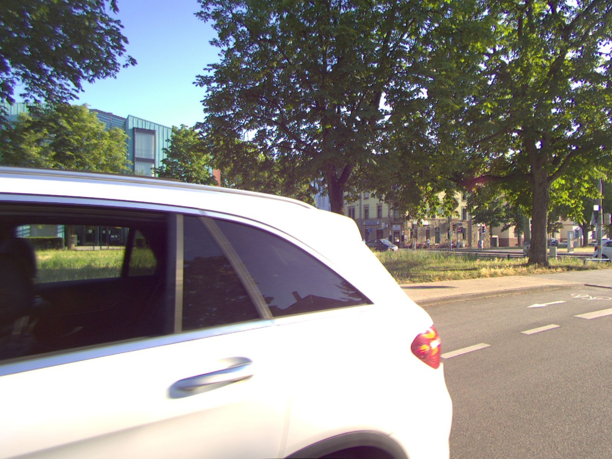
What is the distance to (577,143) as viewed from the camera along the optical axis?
1441 centimetres

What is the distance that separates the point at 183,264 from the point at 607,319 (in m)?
7.01

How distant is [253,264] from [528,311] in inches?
238

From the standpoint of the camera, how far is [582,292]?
8.94 meters

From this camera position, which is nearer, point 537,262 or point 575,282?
point 575,282

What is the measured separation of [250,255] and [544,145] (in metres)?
15.8

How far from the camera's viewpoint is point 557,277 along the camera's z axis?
11.3 m

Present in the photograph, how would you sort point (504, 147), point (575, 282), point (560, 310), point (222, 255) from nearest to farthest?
1. point (222, 255)
2. point (560, 310)
3. point (575, 282)
4. point (504, 147)

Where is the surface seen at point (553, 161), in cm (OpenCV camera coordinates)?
(1070, -284, 1624)

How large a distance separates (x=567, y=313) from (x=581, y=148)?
11.0 m

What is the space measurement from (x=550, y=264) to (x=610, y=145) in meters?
4.96

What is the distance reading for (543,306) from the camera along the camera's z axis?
7233 mm

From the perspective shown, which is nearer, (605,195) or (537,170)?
(537,170)

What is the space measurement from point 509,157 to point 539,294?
1159 cm

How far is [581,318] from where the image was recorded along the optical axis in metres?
6.28

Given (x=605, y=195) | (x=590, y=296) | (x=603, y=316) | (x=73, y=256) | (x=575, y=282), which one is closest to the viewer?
(x=73, y=256)

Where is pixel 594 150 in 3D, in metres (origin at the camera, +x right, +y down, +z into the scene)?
(11.12, -2.91, 14.43)

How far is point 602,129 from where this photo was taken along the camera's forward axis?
13147mm

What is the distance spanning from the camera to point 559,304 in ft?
24.4

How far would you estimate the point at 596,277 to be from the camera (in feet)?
37.5

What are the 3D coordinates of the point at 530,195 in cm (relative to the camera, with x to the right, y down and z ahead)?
(915, -134, 1532)

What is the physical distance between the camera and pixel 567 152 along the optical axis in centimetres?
1481

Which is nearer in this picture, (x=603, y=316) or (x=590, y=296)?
(x=603, y=316)
